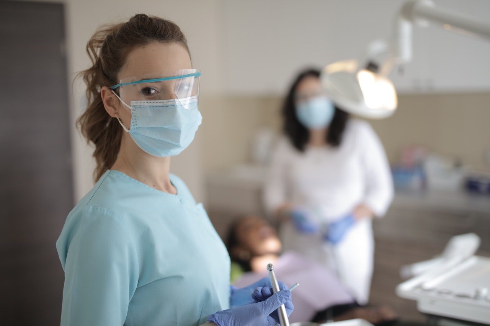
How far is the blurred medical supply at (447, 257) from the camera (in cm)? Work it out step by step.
Opposite edges: (401, 276), (479, 237)
True size ≈ 35.9 cm
Size in pixels = √((479 − 401)² + (276 − 237)²) = 87 px
Focal length ≈ 420 px
Depth = focal length × true size / size in pixels = 420 × 35.9 / 87 = 173.3 cm
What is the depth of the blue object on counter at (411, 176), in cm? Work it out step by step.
Opposite edges: (393, 178), (425, 178)
True size ≈ 24.1 cm
Size in pixels = 425 − 393 = 32 px
Depth = focal length × true size / size in pixels = 420 × 24.1 / 32 = 316.3 cm
